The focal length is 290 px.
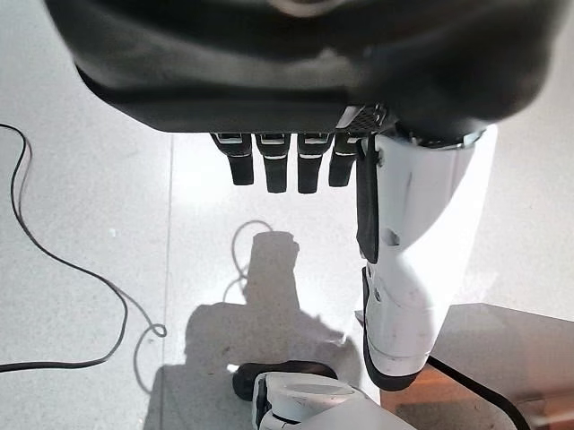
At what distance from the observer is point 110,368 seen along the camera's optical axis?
0.51 m

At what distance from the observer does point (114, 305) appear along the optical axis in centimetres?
53.4

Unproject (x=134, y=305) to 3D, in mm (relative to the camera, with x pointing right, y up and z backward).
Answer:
(-294, -174, -537)

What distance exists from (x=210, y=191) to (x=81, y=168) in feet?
0.87

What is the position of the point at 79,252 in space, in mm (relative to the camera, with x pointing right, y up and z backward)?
(-409, -79, -554)

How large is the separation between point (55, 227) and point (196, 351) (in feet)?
1.19

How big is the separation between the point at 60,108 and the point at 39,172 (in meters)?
0.15

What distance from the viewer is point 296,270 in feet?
1.91

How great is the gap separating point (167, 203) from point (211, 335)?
0.892 ft

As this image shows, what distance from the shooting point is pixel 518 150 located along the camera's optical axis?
70.2 cm

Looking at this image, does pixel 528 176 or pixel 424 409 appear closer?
pixel 424 409

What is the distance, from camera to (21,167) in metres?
0.59

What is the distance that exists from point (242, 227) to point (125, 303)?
253 mm

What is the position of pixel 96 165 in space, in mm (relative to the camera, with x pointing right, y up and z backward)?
(-409, 94, -603)

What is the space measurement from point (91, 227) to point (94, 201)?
55 millimetres

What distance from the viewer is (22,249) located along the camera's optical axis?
54.6cm

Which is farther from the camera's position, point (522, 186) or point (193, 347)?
point (522, 186)

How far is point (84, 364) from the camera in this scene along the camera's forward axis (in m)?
0.51

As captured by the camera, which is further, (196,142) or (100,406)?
(196,142)

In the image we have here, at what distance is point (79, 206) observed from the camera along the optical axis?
0.58m

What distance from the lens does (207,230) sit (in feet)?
1.93
